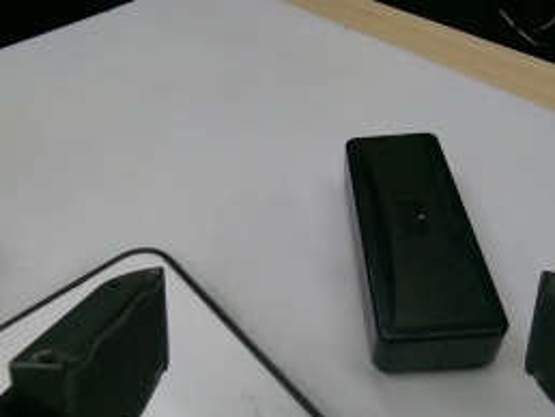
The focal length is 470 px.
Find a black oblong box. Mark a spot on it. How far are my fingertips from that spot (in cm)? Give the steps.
Where the fingertips would meet: pixel (337, 284), depth ≈ 11.2 cm
Black oblong box: pixel (424, 248), depth ≈ 19.8 cm
Ahead = object depth − fingertip depth = 19.8 − 11.2 = 8.6 cm
Right of the fingertips ≈ 4.4 cm
Down from the fingertips ≈ -1.0 cm
Straight-line distance = √(ahead² + right² + down²) = √(8.6² + 4.4² + (-1.0)²) = 9.7 cm
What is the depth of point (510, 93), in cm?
31.7
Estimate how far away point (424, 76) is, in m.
0.339
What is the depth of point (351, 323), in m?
0.208
